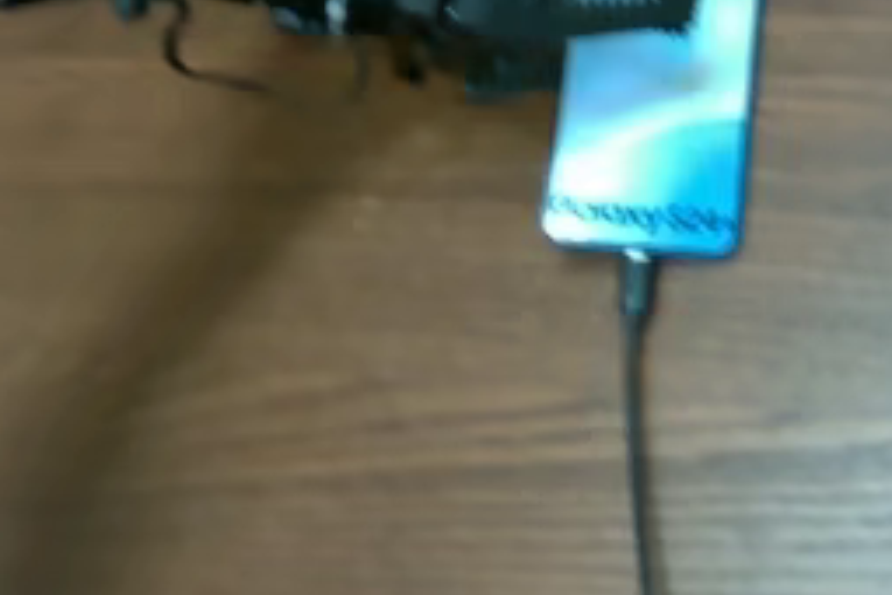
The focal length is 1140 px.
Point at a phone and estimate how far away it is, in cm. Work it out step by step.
Pixel: (655, 92)
Edge pixels: (569, 54), (757, 78)
Apparent size = √((757 - 569)² + (78 - 54)²) = 190 px
True size ≈ 7.7 cm
Depth = focal length · true size / apparent size = 1140 · 7.7 / 190 = 46.2 cm
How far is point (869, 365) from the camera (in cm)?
41.2
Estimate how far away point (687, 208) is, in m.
0.444
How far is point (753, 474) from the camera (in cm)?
42.1
